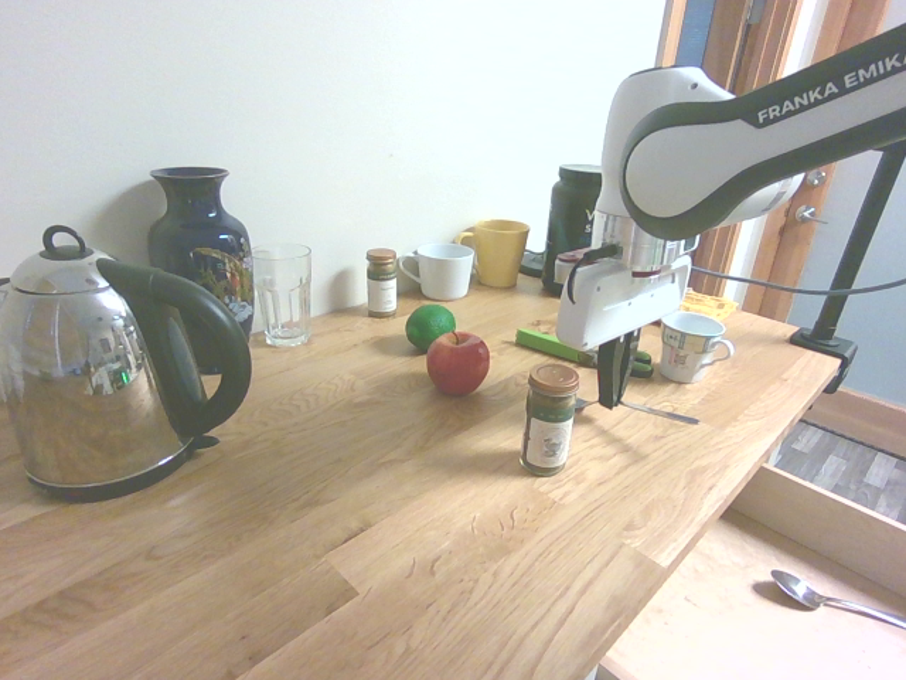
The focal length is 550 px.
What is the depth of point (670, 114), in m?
0.402
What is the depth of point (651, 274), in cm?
56.1
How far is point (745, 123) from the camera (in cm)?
36.8
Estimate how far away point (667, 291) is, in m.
0.620
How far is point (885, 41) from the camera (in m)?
0.315
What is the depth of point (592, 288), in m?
0.521
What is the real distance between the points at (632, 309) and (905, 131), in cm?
28.5
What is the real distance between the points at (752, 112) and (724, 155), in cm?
3.0
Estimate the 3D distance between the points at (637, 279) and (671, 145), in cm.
19.8
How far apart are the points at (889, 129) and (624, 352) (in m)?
0.327
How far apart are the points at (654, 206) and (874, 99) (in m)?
0.138
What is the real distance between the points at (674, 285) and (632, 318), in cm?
8.4
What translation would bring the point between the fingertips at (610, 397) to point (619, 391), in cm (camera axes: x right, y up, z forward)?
0.6, 0.8, -1.5
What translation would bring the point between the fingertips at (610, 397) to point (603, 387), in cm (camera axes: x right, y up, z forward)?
-1.1, 1.2, -0.9
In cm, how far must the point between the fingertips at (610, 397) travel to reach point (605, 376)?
3.4
